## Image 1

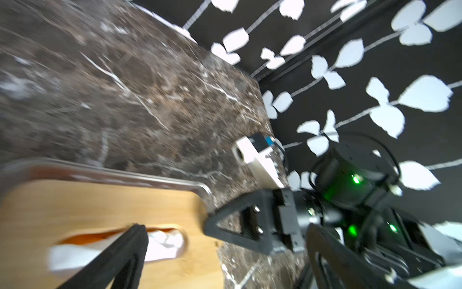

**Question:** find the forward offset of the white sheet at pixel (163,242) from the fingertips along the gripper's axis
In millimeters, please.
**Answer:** 36

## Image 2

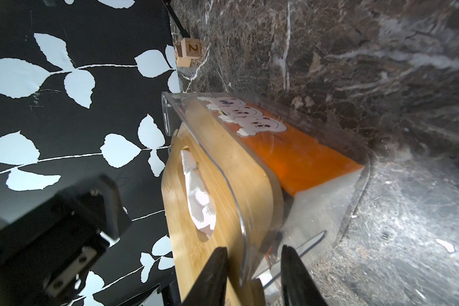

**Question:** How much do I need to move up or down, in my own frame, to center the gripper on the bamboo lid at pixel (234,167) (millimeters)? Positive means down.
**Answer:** -36

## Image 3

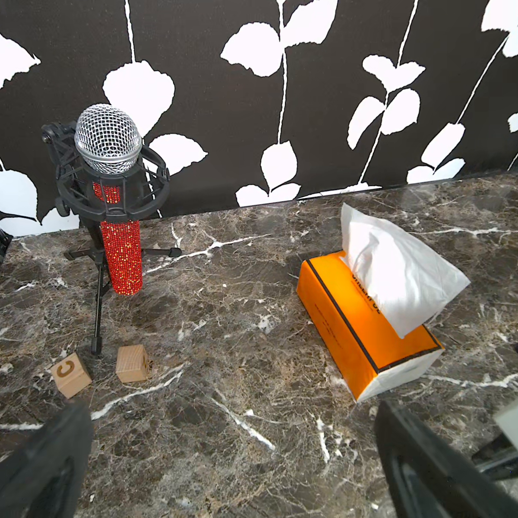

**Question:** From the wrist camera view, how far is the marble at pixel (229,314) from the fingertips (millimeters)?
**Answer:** 324

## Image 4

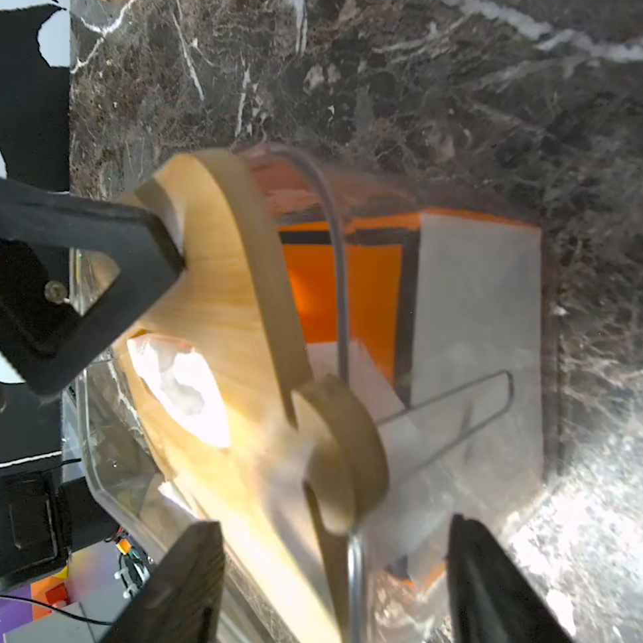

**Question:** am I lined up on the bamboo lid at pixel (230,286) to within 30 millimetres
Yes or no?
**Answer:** no

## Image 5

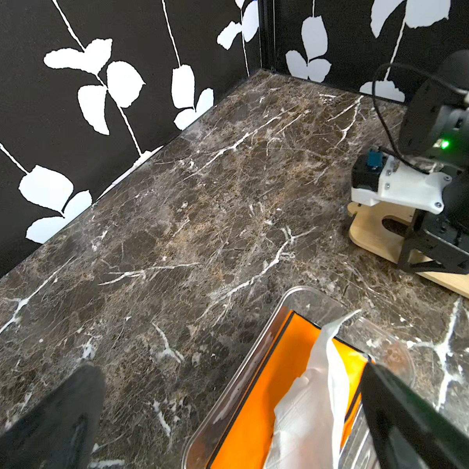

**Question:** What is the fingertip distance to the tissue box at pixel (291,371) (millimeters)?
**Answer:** 170

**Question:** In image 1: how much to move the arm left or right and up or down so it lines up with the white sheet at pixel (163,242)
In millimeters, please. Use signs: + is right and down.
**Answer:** [-62, 65]

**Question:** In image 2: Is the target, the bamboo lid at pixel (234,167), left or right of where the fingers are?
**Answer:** left

